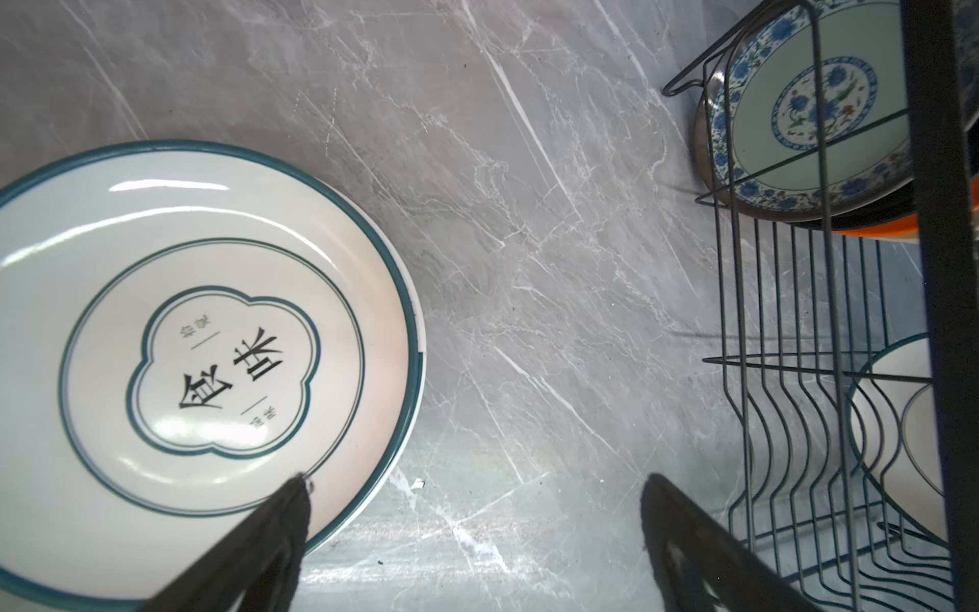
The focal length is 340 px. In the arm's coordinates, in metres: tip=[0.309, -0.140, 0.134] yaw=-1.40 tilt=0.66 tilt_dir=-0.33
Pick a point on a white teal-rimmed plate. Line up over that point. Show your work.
White teal-rimmed plate: at (212, 360)
Where the gripper would land: (414, 425)
Gap right in the image ≈ -0.089 m
Gap up in the image ≈ 0.033 m
Image right, in the arm's axes = (cos(yaw), sin(yaw)) = (cos(-1.40), sin(-1.40)) = (0.170, -0.985)
Image up, in the arm's axes = (-sin(yaw), cos(yaw)) = (0.985, 0.170)
Move = gap right × image right + gap up × image up = -0.089 × (0.170, -0.985) + 0.033 × (0.985, 0.170) = (0.017, 0.093) m
Goal = tip + move = (0.309, -0.140) + (0.017, 0.093) = (0.326, -0.047) m
Length of the move = √(0.017² + 0.093²) = 0.095 m
Lined up before moving (within 0.02 m)? 0.095 ≥ 0.02, so no
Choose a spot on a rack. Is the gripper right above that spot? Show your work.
Rack: at (814, 289)
Where the gripper would land: (414, 425)
Gap right in the image ≈ 0.417 m
Gap up in the image ≈ 0.084 m
Image right, in the arm's axes = (cos(yaw), sin(yaw)) = (cos(-1.40), sin(-1.40)) = (0.170, -0.985)
Image up, in the arm's axes = (-sin(yaw), cos(yaw)) = (0.985, 0.170)
Move = gap right × image right + gap up × image up = 0.417 × (0.170, -0.985) + 0.084 × (0.985, 0.170) = (0.154, -0.396) m
Goal = tip + move = (0.309, -0.140) + (0.154, -0.396) = (0.463, -0.536) m
Length of the move = √(0.154² + (-0.396)²) = 0.425 m
Lined up (within 0.02 m)? 0.425 ≥ 0.02, so no
